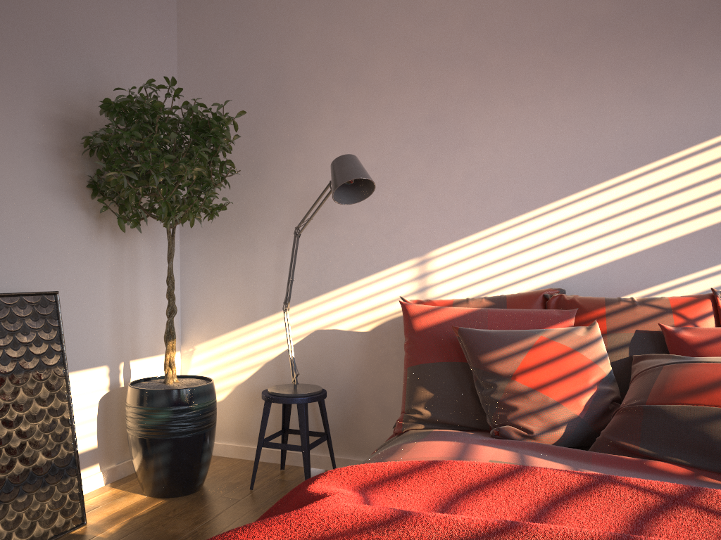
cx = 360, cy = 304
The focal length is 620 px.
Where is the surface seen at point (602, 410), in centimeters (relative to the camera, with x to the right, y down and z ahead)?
(84, 37, 217)

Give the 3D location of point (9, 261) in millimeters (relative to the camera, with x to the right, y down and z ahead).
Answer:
(-1500, -181, 2664)

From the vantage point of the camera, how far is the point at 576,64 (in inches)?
114

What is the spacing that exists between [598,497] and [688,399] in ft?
2.42

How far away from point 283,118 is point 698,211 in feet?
7.01

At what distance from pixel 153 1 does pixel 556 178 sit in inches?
94.8

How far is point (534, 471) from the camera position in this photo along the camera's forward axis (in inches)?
58.3

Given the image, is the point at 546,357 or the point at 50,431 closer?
the point at 546,357

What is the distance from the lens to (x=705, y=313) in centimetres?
253

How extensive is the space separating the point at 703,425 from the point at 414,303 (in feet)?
4.74

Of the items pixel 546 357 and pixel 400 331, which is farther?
pixel 400 331

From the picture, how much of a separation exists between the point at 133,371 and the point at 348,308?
4.00 ft

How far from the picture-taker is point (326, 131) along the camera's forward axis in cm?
337

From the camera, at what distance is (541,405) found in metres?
2.15

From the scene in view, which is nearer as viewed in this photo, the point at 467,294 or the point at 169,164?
the point at 169,164

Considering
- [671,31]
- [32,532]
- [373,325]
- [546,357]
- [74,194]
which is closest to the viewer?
[546,357]

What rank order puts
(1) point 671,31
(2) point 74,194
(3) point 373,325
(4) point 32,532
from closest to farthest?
1. (4) point 32,532
2. (1) point 671,31
3. (2) point 74,194
4. (3) point 373,325

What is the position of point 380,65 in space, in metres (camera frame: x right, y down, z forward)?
(0.10, -1.25, 3.24)

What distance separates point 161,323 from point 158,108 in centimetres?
131

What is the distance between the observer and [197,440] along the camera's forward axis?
3010 millimetres

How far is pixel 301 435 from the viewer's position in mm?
3054

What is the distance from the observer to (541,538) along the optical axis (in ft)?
3.62

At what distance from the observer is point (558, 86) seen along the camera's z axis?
9.64 feet
